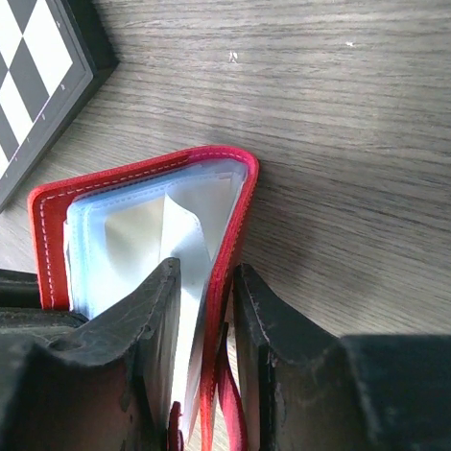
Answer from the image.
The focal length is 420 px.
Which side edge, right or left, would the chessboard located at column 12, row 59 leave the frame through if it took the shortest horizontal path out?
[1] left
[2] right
1
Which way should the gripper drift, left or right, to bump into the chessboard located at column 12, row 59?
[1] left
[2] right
1
